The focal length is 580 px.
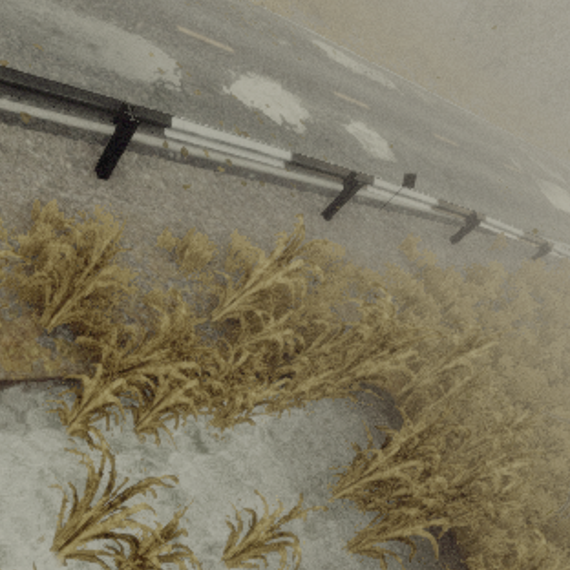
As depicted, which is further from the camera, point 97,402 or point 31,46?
point 31,46

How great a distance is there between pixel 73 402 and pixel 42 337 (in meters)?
0.82

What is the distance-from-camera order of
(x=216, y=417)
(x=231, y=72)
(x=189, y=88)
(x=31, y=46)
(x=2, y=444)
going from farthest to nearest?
(x=231, y=72) > (x=189, y=88) > (x=31, y=46) > (x=216, y=417) > (x=2, y=444)

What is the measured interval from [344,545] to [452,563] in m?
1.92

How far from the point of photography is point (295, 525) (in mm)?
6522

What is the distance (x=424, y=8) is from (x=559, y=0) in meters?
6.34

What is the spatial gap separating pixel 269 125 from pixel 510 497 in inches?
318

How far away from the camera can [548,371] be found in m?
13.7

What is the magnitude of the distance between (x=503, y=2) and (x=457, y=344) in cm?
3048

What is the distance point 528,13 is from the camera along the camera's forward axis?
33462 mm

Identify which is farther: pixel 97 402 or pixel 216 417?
pixel 216 417

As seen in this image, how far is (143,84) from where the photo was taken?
10.0 meters

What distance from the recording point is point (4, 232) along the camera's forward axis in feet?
19.6

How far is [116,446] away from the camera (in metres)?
5.68

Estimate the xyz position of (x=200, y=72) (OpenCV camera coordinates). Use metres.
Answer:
(-1.71, -3.83, 11.79)

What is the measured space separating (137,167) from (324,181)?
188 inches

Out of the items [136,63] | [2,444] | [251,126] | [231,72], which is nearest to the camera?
[2,444]

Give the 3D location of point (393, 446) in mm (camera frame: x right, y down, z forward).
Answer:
(1192, 1871, 6768)

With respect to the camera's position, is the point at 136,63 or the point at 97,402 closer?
the point at 97,402

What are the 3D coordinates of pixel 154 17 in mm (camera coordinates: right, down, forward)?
(-2615, -4937, 12038)

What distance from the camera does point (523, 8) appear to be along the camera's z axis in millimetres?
33728
